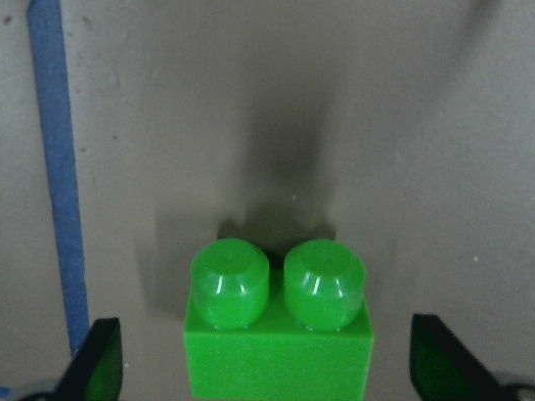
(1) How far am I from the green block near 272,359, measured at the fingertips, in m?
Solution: Roughly 0.011 meters.
